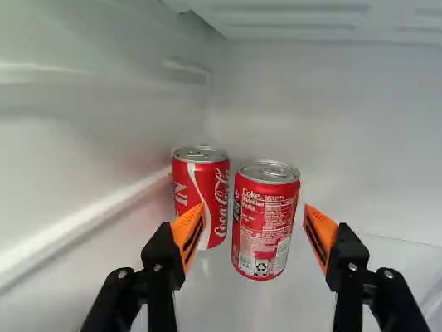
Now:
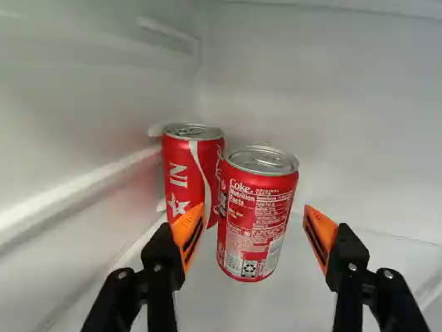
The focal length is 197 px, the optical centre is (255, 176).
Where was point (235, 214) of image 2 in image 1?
[248, 218]
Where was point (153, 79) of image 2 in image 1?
[173, 109]
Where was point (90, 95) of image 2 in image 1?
[128, 126]
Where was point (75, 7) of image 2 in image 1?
[118, 59]
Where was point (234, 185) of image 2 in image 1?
[246, 193]
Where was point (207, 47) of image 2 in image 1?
[217, 78]
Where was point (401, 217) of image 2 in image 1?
[402, 221]
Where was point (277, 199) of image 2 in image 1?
[282, 204]
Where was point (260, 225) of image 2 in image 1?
[269, 227]
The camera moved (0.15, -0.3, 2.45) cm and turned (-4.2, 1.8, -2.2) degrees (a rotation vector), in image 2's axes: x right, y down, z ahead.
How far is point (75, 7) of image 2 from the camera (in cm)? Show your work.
Same point in image 1: (118, 59)
Lens distortion: too large to triangulate
Estimated depth ≈ 10.0 cm
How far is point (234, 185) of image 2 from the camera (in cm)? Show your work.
Same point in image 1: (246, 193)
Lens distortion: small
With the camera's turn undone = (246, 193) rotated by (4.2, -1.8, 2.2) degrees = (239, 178)
Shift in y = 178 - 185 = -7 px, too small to triangulate
Estimated depth ≈ 13.3 cm
